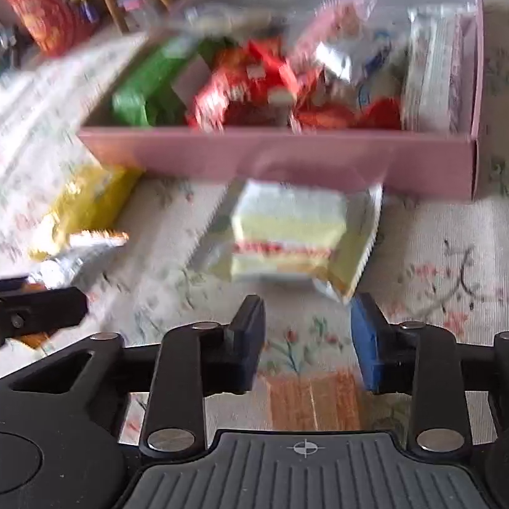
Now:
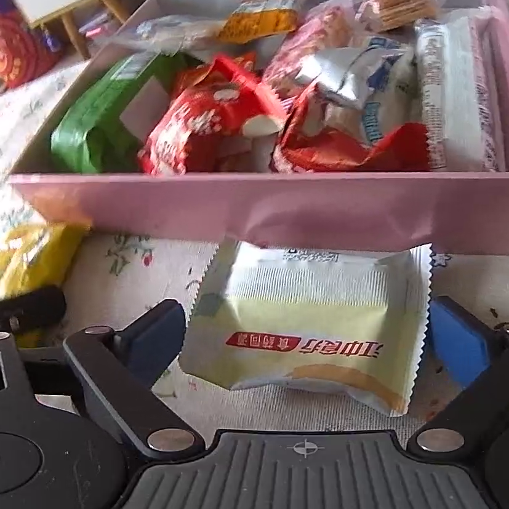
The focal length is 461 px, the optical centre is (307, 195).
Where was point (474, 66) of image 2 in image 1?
[452, 57]
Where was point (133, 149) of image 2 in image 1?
[181, 111]
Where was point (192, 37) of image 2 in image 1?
[232, 24]
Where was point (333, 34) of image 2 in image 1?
[345, 27]
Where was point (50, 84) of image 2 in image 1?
[102, 56]
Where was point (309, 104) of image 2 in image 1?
[316, 82]
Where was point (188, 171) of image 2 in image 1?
[225, 129]
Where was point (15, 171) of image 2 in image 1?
[84, 127]
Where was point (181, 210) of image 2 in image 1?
[219, 157]
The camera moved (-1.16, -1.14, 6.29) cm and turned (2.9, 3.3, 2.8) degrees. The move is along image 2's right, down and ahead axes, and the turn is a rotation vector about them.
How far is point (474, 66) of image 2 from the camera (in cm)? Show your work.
Same point in image 1: (452, 57)
Lens distortion: too large to triangulate
Estimated depth ≈ 19.6 cm
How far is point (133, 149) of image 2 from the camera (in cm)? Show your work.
Same point in image 1: (181, 111)
Lens distortion: too large to triangulate
Estimated depth ≈ 22.9 cm
